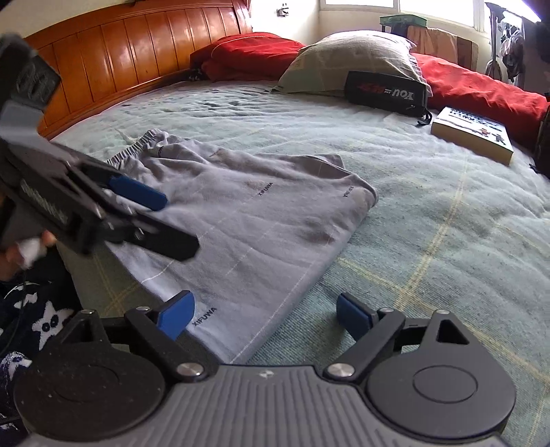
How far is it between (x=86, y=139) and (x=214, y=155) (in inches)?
19.69

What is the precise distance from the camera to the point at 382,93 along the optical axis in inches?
19.49

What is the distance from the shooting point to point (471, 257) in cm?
16.1

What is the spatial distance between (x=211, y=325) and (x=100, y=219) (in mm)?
96

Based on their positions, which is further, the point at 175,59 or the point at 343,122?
the point at 175,59

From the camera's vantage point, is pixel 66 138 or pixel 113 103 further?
pixel 113 103

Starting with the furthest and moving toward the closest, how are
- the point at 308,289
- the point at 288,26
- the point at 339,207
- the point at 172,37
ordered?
1. the point at 288,26
2. the point at 172,37
3. the point at 339,207
4. the point at 308,289

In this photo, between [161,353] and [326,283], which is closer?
[161,353]

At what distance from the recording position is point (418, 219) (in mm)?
206

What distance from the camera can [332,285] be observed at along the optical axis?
0.162 meters

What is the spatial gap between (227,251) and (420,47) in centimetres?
185.5

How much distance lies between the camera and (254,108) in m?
0.524

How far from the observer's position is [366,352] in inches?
2.50

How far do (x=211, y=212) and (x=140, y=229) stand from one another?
11.3cm

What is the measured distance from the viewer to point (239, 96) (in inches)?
24.97

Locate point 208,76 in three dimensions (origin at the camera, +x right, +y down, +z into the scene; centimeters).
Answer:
(-26.7, -72.6, 97.3)

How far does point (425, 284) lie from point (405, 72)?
60.6cm

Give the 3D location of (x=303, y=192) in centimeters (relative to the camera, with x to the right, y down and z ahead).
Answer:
(3.3, -4.0, 23.0)

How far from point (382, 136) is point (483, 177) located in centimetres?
17.9

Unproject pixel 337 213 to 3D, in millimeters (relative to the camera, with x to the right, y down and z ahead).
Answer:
(58, -19, 207)

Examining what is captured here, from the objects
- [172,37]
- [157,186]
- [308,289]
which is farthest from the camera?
[172,37]

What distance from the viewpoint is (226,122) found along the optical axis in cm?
44.6

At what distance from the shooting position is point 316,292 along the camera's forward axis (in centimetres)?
15.9
